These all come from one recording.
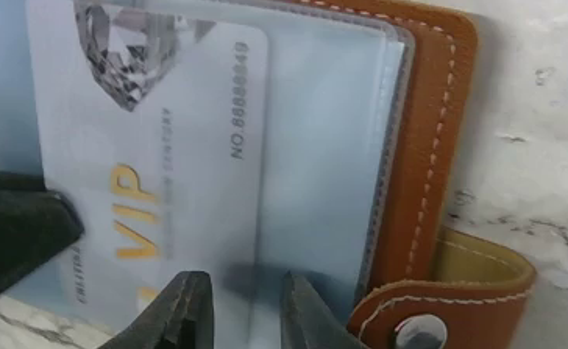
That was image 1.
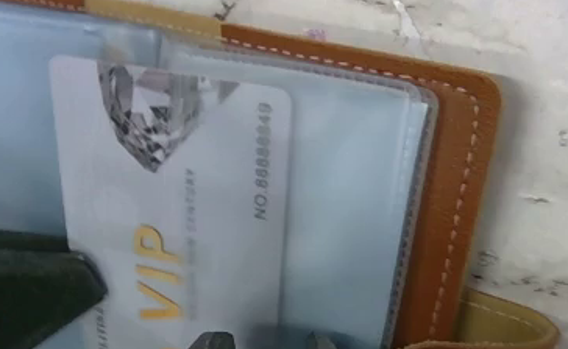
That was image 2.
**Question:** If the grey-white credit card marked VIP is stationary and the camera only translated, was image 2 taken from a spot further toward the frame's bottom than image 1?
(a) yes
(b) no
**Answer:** b

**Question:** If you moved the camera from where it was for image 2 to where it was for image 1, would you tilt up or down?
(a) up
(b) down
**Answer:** b

